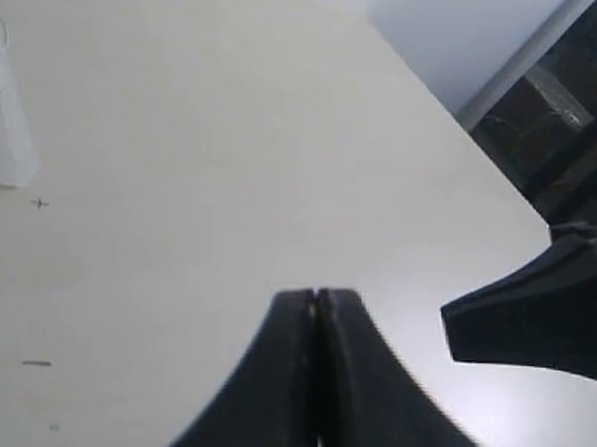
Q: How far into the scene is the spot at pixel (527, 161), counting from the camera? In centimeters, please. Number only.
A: 359.8
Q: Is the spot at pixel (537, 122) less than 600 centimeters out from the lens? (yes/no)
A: yes
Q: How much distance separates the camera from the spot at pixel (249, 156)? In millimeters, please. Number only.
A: 605
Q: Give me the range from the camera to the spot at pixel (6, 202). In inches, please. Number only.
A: 16.0
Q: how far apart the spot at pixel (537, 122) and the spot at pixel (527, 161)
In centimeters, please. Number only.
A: 19.7
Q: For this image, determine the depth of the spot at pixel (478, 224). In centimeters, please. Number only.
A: 81.7
